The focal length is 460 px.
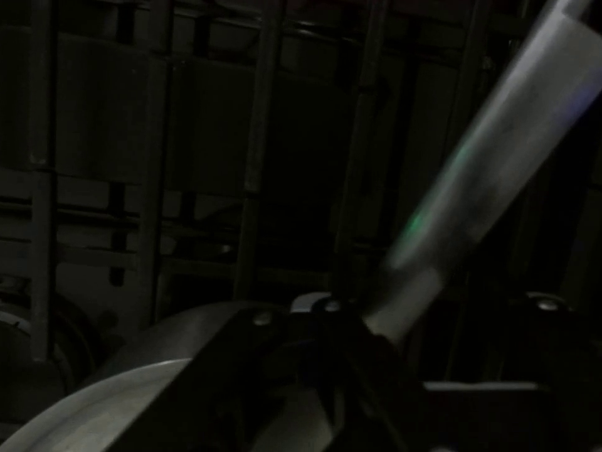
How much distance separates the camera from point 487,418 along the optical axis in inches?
3.33

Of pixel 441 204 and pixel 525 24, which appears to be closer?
pixel 441 204

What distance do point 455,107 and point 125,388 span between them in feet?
0.643

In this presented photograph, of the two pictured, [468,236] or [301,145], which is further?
[301,145]

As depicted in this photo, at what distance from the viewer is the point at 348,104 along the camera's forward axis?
0.255 meters

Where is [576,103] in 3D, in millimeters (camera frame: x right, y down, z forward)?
(80, -36, 129)

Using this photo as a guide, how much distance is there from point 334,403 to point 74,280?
0.249m

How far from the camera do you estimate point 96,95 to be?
0.255 meters

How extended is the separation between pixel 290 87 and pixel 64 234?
0.144 m

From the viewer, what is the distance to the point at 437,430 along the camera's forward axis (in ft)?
0.235

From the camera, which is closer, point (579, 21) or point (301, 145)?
point (579, 21)

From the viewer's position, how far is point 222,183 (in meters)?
0.262

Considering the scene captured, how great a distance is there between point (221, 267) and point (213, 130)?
7.5 cm

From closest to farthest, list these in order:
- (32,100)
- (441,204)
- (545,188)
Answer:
(441,204) < (32,100) < (545,188)

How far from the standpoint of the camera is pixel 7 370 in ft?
0.956

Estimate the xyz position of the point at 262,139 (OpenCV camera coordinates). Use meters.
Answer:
(-0.019, -0.043, 0.230)

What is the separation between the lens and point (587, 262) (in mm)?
269

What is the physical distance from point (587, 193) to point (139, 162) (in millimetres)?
259

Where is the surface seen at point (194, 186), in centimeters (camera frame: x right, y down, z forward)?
(-5.9, -2.2, 26.1)

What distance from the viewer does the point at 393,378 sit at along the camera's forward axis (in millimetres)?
88

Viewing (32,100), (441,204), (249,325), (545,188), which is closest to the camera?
(249,325)

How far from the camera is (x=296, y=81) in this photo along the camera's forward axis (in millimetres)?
249

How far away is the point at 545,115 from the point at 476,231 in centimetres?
4.0
